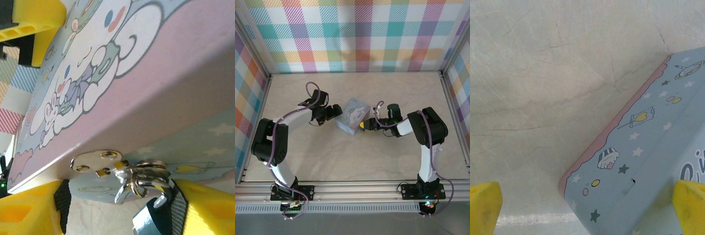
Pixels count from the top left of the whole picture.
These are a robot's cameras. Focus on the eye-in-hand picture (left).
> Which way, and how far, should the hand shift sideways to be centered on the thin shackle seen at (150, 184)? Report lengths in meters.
Right 0.013 m.
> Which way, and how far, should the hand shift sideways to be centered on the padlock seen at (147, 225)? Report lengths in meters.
Right 0.014 m.
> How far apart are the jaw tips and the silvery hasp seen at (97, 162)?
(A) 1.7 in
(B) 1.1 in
B
